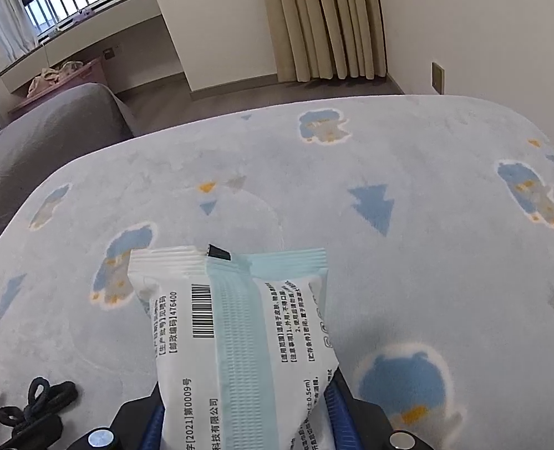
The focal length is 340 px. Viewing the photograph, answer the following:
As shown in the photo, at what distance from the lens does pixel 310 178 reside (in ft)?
0.924

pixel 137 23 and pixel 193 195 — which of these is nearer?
pixel 193 195

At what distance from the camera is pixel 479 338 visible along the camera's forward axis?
154mm

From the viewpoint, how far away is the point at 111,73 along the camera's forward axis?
7.344 ft

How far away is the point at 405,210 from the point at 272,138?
0.548 feet

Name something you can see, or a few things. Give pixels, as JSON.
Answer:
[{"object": "cord", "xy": [41, 404]}]

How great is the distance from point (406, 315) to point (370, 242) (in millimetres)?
59

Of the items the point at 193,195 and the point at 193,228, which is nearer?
the point at 193,228

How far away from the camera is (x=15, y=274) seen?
0.280 m

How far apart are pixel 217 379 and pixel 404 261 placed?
0.151 metres

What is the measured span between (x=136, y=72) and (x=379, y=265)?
2.633 m

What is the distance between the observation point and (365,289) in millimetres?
192

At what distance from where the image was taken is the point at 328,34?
4.691 feet

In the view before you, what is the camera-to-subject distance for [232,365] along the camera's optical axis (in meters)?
0.090

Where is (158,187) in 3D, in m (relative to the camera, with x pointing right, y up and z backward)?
(-0.116, 0.041, -0.325)

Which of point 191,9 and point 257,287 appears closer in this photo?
point 257,287

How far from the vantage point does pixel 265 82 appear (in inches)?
69.47

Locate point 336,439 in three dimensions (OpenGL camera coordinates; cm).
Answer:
(1.8, -6.0, -8.3)
